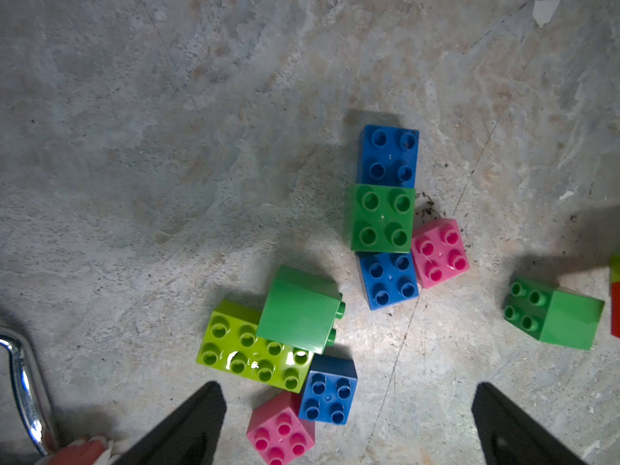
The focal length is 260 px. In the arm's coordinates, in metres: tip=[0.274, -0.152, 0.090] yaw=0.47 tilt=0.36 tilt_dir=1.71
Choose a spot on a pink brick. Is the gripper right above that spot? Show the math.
Pink brick: at (280, 436)
Spot straight below the gripper: (337, 324)
Offset right in the image ≈ -0.034 m
Offset up in the image ≈ -0.069 m
Image right, in the arm's axes = (cos(yaw), sin(yaw)) = (cos(0.47), sin(0.47)) = (0.892, 0.453)
Image up, in the arm's axes = (-sin(yaw), cos(yaw)) = (-0.453, 0.892)
Move = offset right * image right + offset up * image up = -0.034 * (0.892, 0.453) + (-0.069) * (-0.453, 0.892) = (0.001, -0.077) m
Goal = tip + move = (0.274, -0.152) + (0.001, -0.077) = (0.275, -0.229) m
Length of the move = sqrt(0.001^2 + (-0.077)^2) = 0.077 m
Lined up (within 0.02 m)? 0.077 >= 0.02, so no
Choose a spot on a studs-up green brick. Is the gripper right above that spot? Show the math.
Studs-up green brick: at (555, 315)
Spot straight below the gripper: (337, 324)
Offset right in the image ≈ 0.138 m
Offset up in the image ≈ -0.004 m
Image right, in the arm's axes = (cos(yaw), sin(yaw)) = (cos(0.47), sin(0.47)) = (0.892, 0.453)
Image up, in the arm's axes = (-sin(yaw), cos(yaw)) = (-0.453, 0.892)
Move = offset right * image right + offset up * image up = 0.138 * (0.892, 0.453) + (-0.004) * (-0.453, 0.892) = (0.125, 0.059) m
Goal = tip + move = (0.274, -0.152) + (0.125, 0.059) = (0.399, -0.093) m
Length of the move = sqrt(0.125^2 + 0.059^2) = 0.138 m
Lined up (within 0.02 m)? 0.138 >= 0.02, so no
